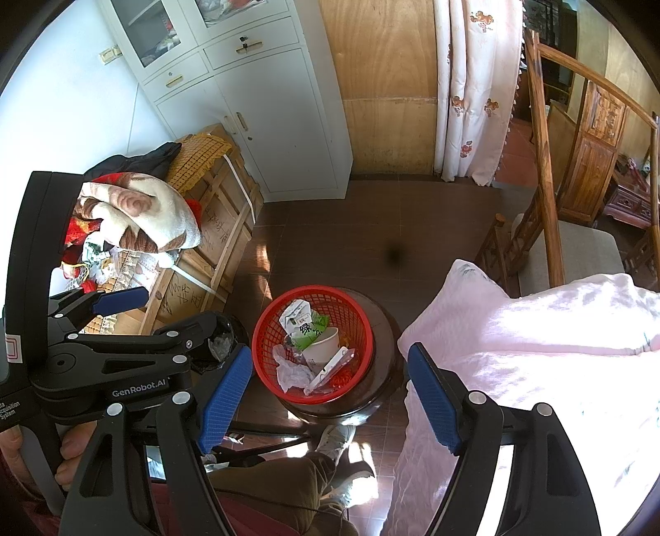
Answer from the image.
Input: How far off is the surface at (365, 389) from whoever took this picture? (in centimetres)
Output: 51.5cm
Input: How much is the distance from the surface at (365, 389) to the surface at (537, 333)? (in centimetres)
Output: 41.2cm
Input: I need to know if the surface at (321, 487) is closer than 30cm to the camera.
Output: no
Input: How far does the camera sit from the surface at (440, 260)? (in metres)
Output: 1.076m
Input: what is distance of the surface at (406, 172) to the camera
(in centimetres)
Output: 150.8cm
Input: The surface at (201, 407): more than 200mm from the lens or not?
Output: no
